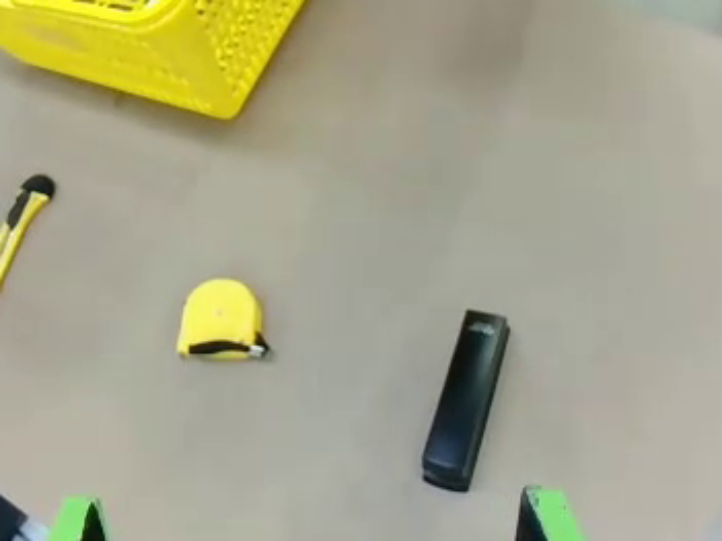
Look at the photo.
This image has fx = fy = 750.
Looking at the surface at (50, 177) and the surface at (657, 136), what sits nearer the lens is the surface at (657, 136).
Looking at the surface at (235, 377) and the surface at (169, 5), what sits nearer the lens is the surface at (169, 5).
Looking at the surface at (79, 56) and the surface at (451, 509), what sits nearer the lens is the surface at (451, 509).
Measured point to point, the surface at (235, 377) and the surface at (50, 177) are twenty-seven centimetres apart.
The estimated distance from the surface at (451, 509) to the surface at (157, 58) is thirty-eight centimetres.
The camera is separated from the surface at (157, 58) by fifty-two centimetres.
